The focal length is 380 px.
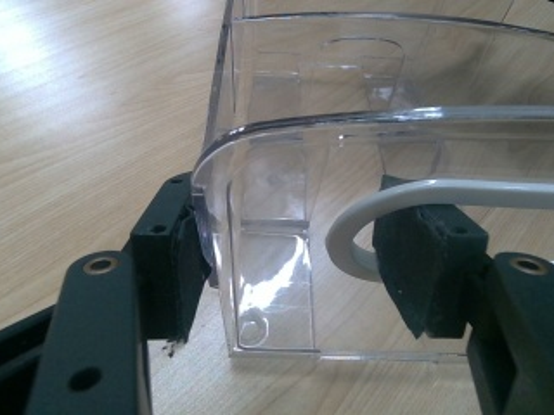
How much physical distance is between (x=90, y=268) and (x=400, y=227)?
7.3cm

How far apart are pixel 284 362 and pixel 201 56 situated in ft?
0.886

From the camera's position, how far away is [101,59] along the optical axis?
1.056 feet

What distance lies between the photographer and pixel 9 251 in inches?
8.10

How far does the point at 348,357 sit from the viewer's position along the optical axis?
0.604ft

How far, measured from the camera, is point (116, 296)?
66 mm

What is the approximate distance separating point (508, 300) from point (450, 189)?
0.097ft

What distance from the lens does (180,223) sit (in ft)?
0.276

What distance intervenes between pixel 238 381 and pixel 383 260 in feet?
0.342

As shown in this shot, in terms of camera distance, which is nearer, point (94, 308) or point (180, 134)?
point (94, 308)

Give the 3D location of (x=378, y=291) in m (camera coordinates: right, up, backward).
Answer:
(0.055, -0.046, -0.207)

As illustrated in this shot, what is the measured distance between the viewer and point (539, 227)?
0.242 metres

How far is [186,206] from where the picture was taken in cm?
9.0

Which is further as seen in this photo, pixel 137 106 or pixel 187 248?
pixel 137 106

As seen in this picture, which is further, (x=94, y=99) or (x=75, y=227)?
(x=94, y=99)

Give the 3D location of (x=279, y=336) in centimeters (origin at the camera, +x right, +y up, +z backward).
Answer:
(0.1, -6.5, -18.9)

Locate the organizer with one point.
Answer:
(421, 121)

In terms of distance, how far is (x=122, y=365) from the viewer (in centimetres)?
5.3
